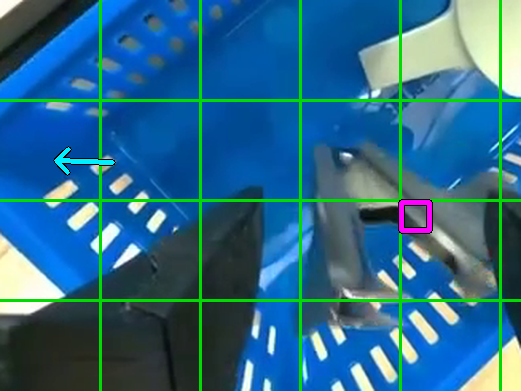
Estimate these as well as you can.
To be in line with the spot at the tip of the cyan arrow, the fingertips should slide 7 centimeters to the left.
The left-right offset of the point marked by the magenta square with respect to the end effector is 1 centimeter to the right.
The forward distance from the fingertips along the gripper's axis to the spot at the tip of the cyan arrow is 1 centimeter.
